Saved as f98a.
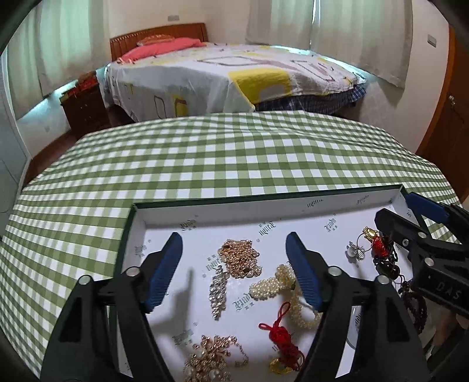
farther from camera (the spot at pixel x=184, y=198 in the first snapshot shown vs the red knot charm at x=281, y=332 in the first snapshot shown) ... the spot at pixel x=184, y=198 in the first snapshot shown
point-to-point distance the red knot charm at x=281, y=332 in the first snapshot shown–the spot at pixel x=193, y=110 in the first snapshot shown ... 20.8 inches
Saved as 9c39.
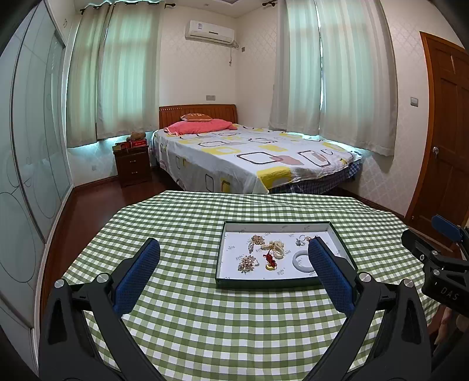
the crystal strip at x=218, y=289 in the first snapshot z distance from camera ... 5.1 inches
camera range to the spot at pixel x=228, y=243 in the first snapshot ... 6.2 inches
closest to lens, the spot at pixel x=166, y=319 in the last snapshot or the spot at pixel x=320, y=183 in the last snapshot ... the spot at pixel x=166, y=319 in the last snapshot
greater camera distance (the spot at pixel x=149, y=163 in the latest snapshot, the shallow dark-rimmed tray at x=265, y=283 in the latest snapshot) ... the spot at pixel x=149, y=163 in the latest snapshot
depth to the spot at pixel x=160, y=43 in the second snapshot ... 71.3 inches
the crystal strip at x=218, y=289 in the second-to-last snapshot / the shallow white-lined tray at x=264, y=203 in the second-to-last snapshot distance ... 3.3 inches
